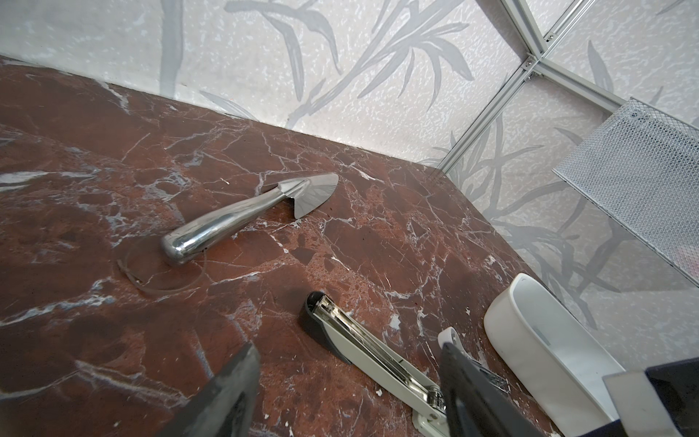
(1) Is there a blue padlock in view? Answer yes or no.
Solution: No
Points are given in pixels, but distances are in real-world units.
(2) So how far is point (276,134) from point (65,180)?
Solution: It's about 272 millimeters.
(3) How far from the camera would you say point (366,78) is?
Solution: Depth: 518 millimeters.
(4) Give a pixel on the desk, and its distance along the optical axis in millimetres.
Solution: (113,341), 158 millimeters
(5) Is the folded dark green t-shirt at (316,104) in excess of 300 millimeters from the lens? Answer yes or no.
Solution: I can't spot any folded dark green t-shirt.
